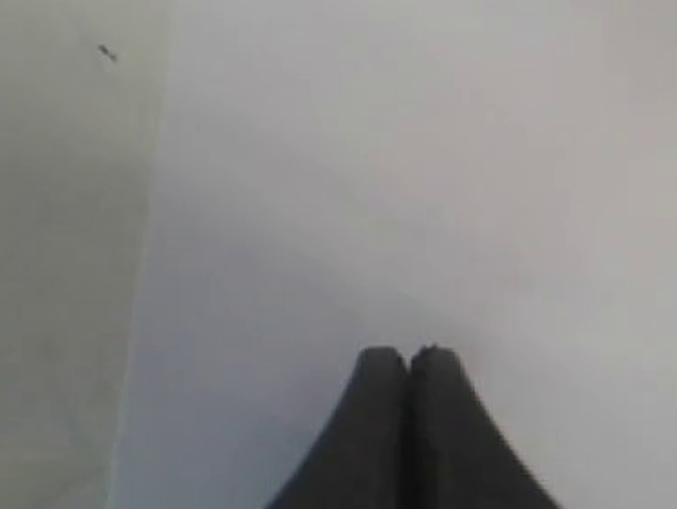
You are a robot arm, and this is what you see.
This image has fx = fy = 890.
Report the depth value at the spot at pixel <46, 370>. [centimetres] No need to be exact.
The spot at pixel <46, 370> sits about 12 centimetres away.
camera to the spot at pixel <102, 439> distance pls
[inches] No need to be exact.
Maybe 5 inches.
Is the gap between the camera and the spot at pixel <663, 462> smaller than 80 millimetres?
No.
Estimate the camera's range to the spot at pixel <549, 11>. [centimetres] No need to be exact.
Estimated at 16 centimetres.
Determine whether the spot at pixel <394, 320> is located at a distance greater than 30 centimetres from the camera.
No.
